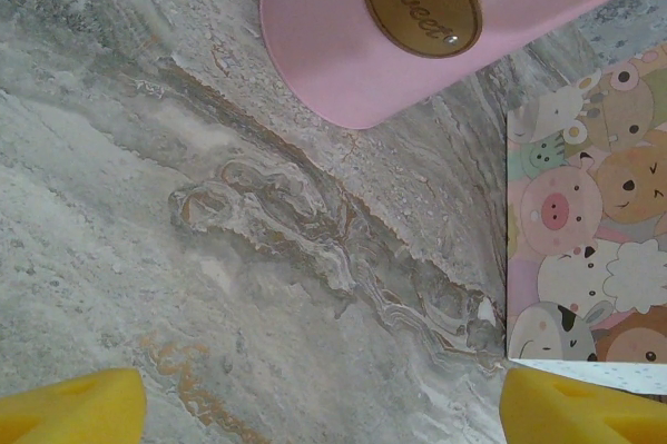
**If something struck the cartoon-printed paper bag seen at (586, 150) on its right as seen in the photo, would the cartoon-printed paper bag seen at (586, 150) move toward the middle or the edge of the frame?**
the middle

**In standard image coordinates, is the x value of the cartoon-printed paper bag seen at (586, 150) less than half the image width?**
no

